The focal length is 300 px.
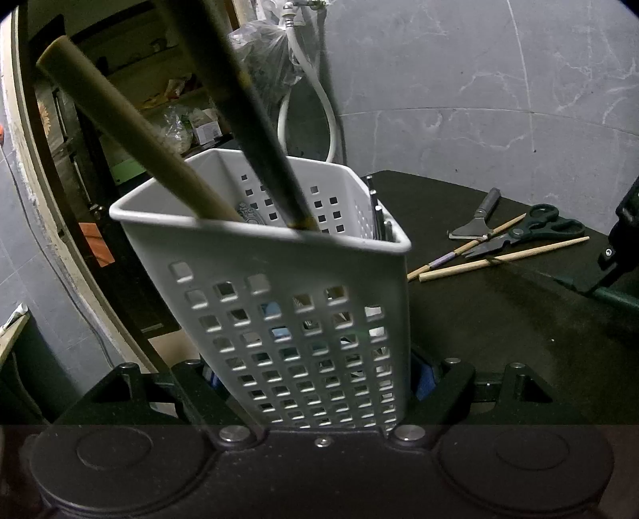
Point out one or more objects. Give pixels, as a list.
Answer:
- pale wooden handle [132, 127]
- dark handle [255, 119]

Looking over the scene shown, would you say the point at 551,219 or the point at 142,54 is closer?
the point at 551,219

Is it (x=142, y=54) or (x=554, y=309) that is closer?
(x=554, y=309)

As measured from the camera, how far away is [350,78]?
606 mm

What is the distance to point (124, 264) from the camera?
1.358m

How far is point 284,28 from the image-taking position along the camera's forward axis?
516 millimetres

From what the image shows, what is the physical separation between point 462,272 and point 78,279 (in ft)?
3.020

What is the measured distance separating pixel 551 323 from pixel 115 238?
1.698 m

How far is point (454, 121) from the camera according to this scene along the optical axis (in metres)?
0.429

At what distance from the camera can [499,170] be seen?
402 mm

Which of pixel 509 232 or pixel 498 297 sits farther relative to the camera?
pixel 509 232

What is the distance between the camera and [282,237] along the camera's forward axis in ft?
0.216

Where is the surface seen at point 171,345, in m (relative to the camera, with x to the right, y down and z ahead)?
(-0.849, 0.382, 1.477)

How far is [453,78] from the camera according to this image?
378 mm

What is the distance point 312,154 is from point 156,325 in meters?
1.366

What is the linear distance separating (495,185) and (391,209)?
0.184 m

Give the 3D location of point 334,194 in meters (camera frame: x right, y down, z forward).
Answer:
(0.005, -0.047, 0.169)

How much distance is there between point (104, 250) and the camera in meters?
1.279
